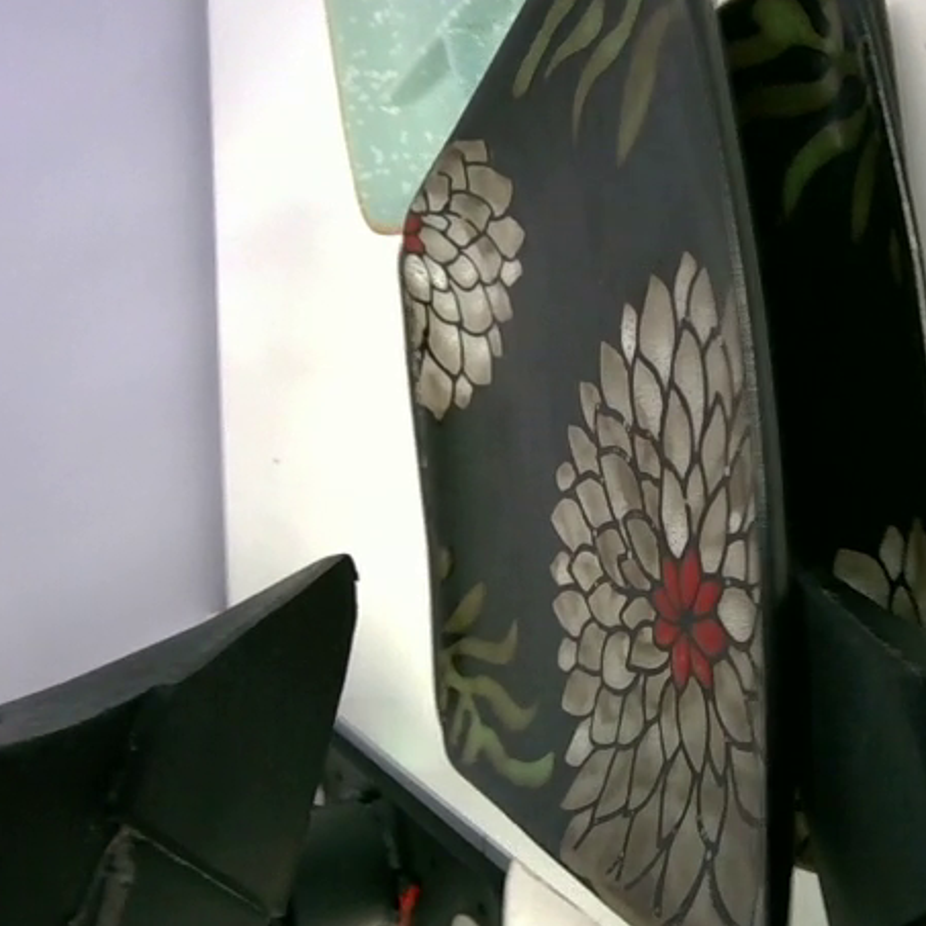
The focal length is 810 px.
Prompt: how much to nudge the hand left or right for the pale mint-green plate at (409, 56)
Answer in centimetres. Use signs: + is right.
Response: -6.5

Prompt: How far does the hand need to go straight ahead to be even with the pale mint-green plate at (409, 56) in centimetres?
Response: 25.5

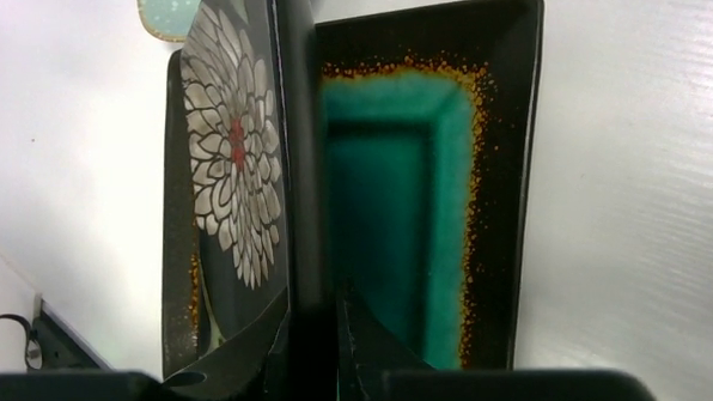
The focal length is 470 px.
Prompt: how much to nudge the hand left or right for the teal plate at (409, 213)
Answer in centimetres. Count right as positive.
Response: +3.4

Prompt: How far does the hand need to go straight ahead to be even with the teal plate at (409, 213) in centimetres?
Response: 4.8

